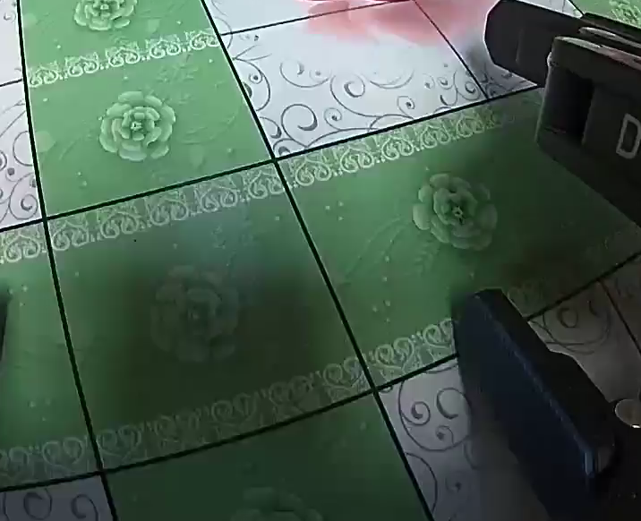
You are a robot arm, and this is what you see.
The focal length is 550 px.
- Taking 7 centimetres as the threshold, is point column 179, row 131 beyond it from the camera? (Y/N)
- Y
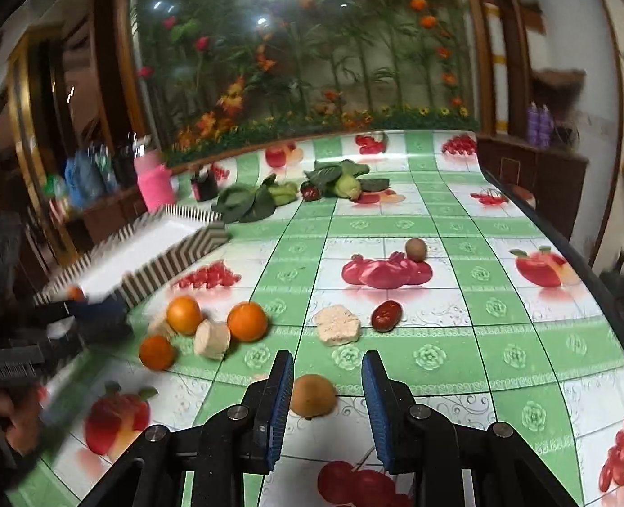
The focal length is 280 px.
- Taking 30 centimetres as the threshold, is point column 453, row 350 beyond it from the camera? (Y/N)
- N
